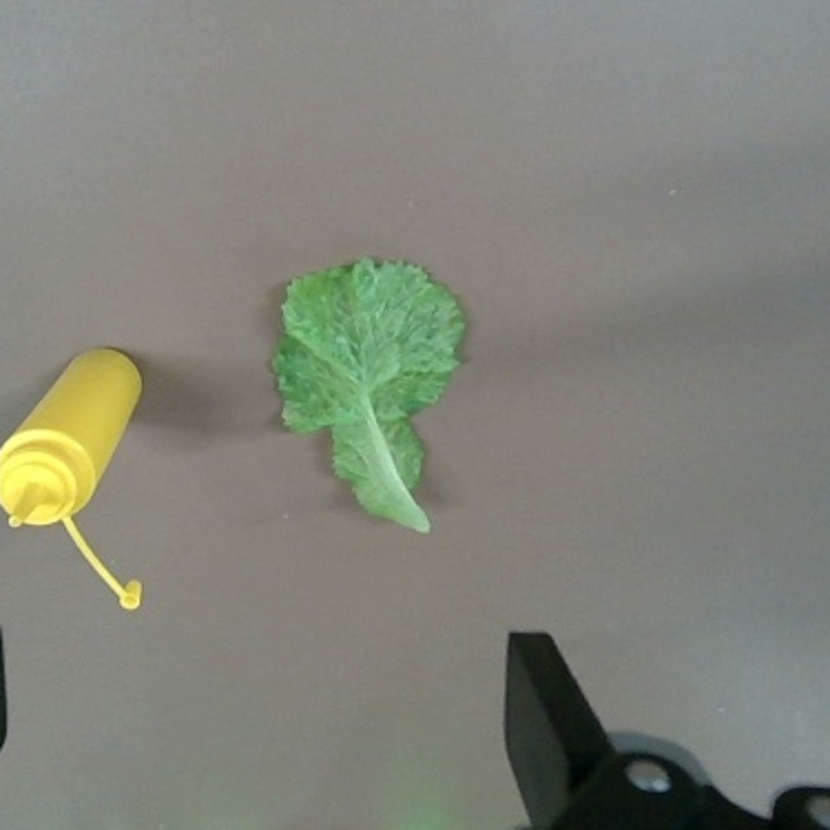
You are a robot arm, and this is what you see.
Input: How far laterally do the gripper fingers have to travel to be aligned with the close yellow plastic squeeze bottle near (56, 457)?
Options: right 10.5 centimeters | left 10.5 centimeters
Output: left 10.5 centimeters
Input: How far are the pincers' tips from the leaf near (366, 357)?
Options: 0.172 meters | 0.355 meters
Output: 0.355 meters
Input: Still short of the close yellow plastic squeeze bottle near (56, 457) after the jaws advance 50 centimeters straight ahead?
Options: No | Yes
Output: No
